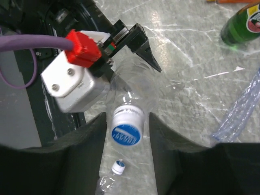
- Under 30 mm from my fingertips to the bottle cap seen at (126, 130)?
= yes
